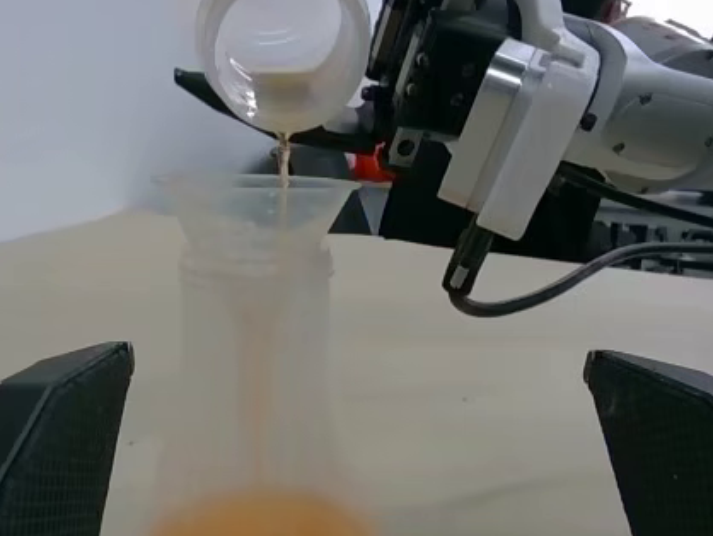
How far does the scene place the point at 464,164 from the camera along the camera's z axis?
208 mm

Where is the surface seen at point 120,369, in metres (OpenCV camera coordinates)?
(-0.034, 0.014, 0.093)

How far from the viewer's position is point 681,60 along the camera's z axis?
260mm

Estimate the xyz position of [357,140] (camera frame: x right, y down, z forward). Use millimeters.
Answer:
(0, -46, 249)

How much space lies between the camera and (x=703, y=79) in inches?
10.03

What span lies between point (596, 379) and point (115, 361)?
7.1 centimetres

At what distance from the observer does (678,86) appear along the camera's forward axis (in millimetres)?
246

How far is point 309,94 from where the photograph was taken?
0.705 ft

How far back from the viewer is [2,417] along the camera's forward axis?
0.07 m

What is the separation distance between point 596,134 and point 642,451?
0.17 meters

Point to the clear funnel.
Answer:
(255, 209)

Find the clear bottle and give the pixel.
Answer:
[255, 412]

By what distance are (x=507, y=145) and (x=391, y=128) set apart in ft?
0.15

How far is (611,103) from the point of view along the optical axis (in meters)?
0.23

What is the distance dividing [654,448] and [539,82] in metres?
0.14

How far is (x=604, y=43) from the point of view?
9.12 inches
